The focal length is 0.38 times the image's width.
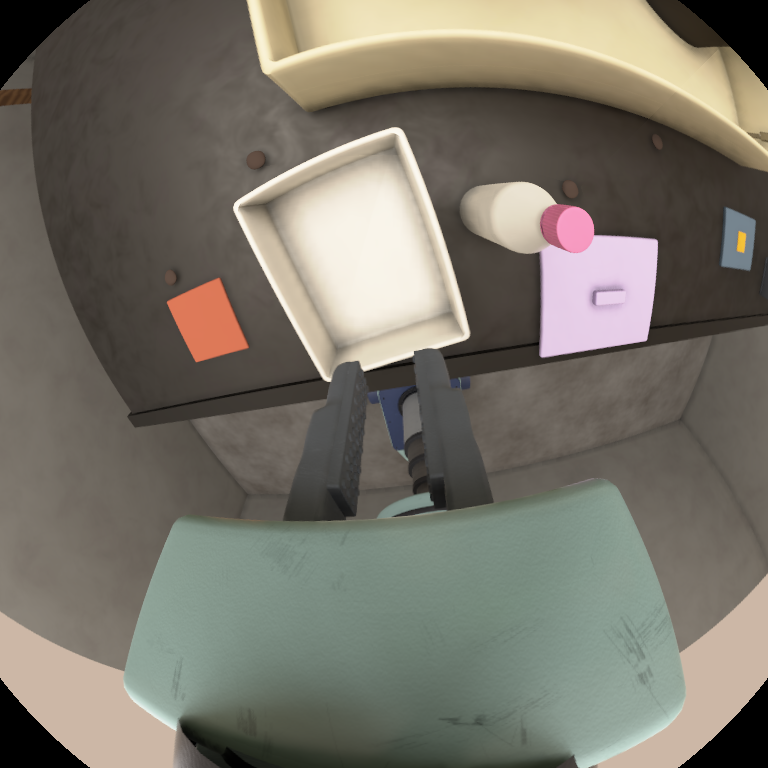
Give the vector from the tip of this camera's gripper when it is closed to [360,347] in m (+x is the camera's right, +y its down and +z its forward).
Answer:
(-0.037, -0.037, 0.287)

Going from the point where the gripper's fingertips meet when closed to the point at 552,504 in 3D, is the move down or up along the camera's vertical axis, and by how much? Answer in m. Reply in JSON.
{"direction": "down", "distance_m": 0.034}

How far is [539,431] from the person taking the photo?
1610mm

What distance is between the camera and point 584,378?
137.5 centimetres

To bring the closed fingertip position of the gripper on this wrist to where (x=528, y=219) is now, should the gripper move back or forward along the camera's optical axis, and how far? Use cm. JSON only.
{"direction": "forward", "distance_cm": 5.1}

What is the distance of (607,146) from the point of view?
23.7 centimetres

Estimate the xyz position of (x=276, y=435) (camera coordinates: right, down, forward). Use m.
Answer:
(-0.645, 0.309, 1.651)

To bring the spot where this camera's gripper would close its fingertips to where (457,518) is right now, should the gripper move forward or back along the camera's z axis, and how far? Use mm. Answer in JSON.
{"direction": "back", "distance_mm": 95}

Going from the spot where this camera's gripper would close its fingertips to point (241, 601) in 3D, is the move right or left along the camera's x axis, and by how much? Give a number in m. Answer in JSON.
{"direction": "left", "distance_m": 0.024}

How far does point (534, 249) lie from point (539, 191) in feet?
0.18

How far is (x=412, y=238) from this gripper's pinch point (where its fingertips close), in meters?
0.28

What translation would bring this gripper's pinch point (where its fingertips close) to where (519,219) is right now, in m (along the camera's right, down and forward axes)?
(0.108, -0.118, 0.060)

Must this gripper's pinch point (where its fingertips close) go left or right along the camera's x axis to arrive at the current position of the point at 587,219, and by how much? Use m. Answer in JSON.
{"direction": "right", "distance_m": 0.137}

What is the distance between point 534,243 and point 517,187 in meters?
0.06

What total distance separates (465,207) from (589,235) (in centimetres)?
19.0

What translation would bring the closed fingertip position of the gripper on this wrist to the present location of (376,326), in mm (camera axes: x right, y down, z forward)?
(-14, -69, 293)

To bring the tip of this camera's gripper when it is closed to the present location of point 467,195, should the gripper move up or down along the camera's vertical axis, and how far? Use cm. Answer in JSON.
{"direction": "up", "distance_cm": 21.7}

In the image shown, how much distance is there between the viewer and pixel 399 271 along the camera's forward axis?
377 mm

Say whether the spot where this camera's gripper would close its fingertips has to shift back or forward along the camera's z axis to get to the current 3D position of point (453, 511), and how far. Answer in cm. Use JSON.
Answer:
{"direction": "back", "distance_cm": 9.3}

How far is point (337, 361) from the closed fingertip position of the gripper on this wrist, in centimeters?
28.7
